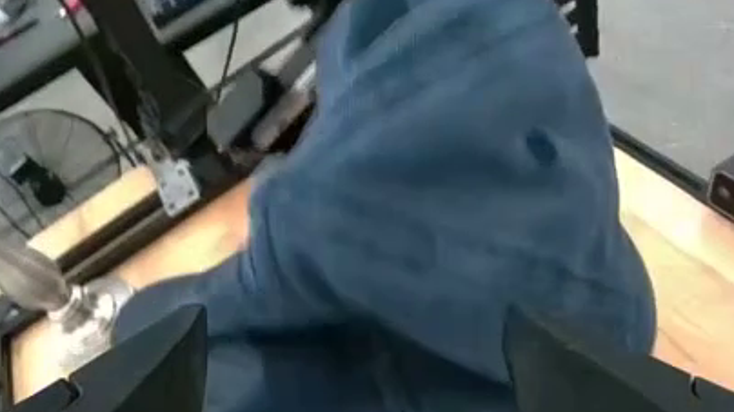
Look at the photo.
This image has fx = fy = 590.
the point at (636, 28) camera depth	1843 millimeters
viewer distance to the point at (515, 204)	146 millimeters
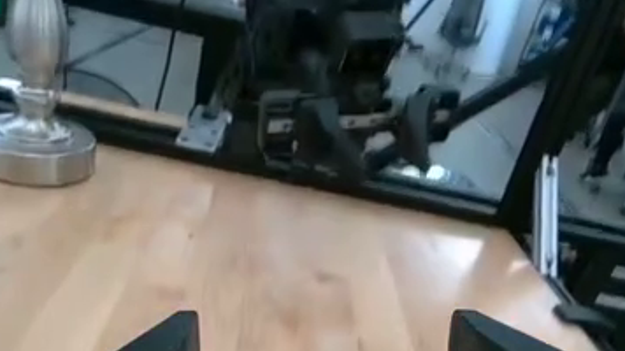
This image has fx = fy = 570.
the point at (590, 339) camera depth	543 millimeters
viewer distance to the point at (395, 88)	519 millimeters
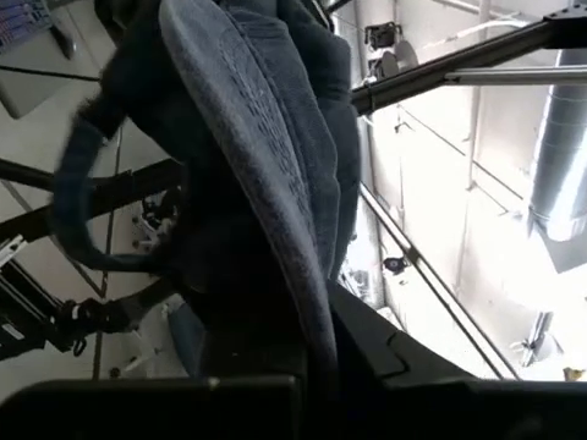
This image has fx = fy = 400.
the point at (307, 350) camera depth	70 millimeters
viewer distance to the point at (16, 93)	841 millimeters
